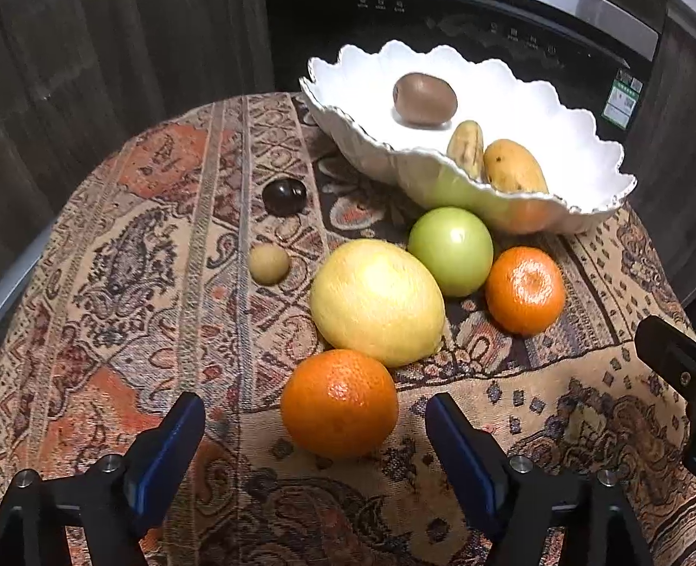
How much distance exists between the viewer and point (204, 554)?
3.82 inches

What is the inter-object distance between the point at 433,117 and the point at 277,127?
0.490 ft

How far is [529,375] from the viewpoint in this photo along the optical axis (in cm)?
15.9

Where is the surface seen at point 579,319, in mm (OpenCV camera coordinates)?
(155, 21, 182)

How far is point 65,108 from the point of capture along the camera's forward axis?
0.802ft

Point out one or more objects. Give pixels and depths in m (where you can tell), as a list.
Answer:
- green apple [450, 251]: 0.162 m
- kiwi [424, 100]: 0.264 m
- small tan fruit [269, 263]: 0.177 m
- dark plum [285, 197]: 0.210 m
- lemon [377, 303]: 0.130 m
- white scalloped bowl [583, 155]

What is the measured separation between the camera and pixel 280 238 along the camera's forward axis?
209 mm

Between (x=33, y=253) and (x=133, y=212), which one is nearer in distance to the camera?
(x=133, y=212)

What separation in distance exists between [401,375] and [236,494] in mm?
96

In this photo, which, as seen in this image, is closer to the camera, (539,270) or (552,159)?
(539,270)

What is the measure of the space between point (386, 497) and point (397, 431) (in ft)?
0.101

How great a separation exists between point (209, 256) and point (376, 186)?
0.131 metres

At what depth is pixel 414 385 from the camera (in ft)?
0.507

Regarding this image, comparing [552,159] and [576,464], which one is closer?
[576,464]

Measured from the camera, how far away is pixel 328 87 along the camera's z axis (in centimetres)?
25.1

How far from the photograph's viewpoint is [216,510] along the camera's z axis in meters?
0.111

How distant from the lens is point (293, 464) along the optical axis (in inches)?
5.05

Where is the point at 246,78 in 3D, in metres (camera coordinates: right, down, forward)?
(-0.179, -0.390, 0.521)
